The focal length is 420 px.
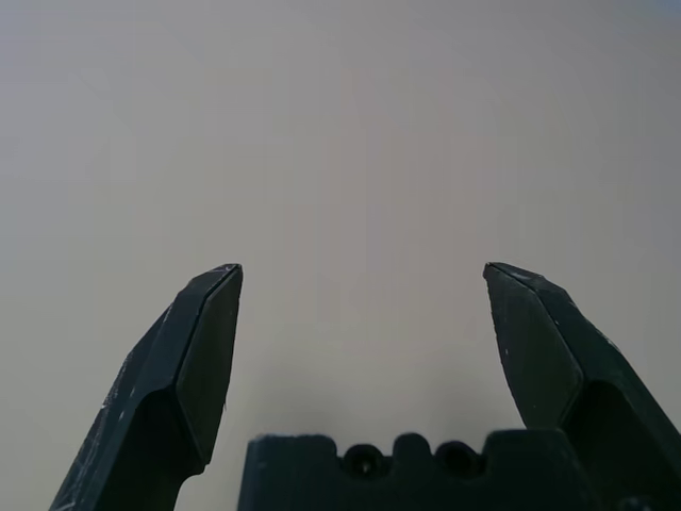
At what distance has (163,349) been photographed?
0.267ft

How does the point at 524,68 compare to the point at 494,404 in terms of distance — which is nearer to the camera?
the point at 494,404

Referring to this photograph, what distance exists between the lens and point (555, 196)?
1.043ft

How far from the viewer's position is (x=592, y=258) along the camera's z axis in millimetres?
281

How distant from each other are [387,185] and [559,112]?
0.24 metres

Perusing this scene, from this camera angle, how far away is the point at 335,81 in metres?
0.36

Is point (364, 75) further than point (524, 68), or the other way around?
point (524, 68)

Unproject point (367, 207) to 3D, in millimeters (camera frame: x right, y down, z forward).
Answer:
(21, -30, 269)

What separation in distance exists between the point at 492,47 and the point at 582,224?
27.8 cm

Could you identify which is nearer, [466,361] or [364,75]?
[466,361]

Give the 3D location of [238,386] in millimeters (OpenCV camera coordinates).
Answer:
(-42, 58, 184)

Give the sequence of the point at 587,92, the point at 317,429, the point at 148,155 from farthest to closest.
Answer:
the point at 587,92
the point at 148,155
the point at 317,429

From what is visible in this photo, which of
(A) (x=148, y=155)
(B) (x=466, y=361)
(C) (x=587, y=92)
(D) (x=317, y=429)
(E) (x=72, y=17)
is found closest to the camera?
(D) (x=317, y=429)

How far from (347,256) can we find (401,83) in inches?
8.54

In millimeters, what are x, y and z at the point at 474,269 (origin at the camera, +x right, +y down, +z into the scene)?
(85, 9, 253)

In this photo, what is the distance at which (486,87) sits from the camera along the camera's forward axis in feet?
1.35

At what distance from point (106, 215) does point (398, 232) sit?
167mm

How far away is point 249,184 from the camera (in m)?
0.26

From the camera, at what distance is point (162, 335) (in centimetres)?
8.5

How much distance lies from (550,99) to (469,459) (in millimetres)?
456

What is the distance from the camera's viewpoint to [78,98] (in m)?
0.28

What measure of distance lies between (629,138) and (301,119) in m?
0.33

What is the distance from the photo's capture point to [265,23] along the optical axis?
399 mm
